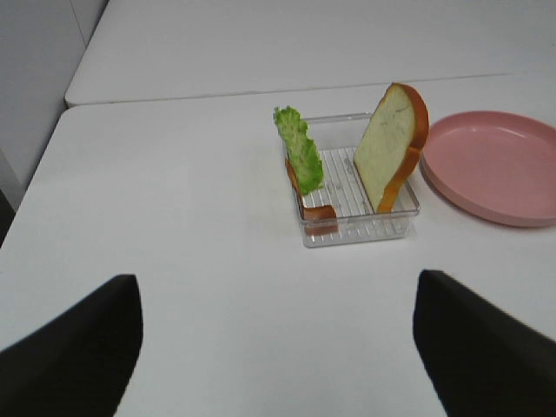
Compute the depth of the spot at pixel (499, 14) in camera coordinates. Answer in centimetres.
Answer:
about 95.7 centimetres
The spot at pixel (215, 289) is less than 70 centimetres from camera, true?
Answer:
yes
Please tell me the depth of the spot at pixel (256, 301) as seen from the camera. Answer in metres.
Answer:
about 0.442 metres
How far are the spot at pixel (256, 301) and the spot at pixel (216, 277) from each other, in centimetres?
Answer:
about 5.3 centimetres
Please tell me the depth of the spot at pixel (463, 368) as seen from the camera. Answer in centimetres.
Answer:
about 9.5 centimetres
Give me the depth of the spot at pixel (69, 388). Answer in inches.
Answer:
about 3.2 inches
